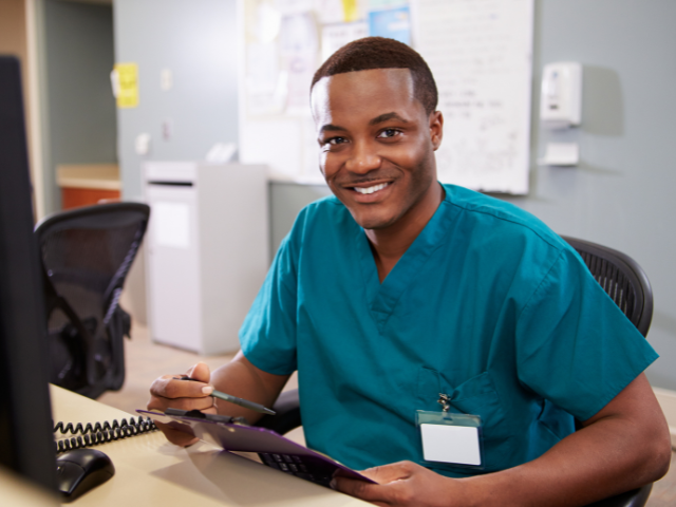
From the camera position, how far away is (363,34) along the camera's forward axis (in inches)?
116

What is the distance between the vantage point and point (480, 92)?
8.36 feet

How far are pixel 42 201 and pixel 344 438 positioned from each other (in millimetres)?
4773

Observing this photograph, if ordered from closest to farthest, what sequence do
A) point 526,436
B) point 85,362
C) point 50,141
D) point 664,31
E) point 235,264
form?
point 526,436, point 85,362, point 664,31, point 235,264, point 50,141

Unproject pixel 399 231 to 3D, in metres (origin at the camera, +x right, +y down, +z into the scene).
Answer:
(0.10, -0.03, 1.00)

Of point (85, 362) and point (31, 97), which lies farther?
point (31, 97)

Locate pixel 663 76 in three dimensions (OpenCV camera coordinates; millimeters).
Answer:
(1120, -608, 2148)

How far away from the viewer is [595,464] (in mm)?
712

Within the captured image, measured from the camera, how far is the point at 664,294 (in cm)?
221

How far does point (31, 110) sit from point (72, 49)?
0.62 meters

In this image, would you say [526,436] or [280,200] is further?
[280,200]

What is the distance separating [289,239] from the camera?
1.08 metres

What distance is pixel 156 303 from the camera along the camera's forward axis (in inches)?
132

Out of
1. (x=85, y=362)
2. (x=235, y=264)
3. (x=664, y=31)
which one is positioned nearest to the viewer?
(x=85, y=362)

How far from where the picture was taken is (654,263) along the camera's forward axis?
2223mm

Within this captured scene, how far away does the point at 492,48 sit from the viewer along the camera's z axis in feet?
8.18

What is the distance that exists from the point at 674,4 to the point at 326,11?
156 cm

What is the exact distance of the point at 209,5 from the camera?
3607 millimetres

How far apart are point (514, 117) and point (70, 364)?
6.03 feet

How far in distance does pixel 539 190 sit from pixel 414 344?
178 cm

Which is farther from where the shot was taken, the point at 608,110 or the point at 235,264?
the point at 235,264

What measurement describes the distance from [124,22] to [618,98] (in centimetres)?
326

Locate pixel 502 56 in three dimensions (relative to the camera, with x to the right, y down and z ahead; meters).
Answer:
(0.65, -0.78, 2.48)
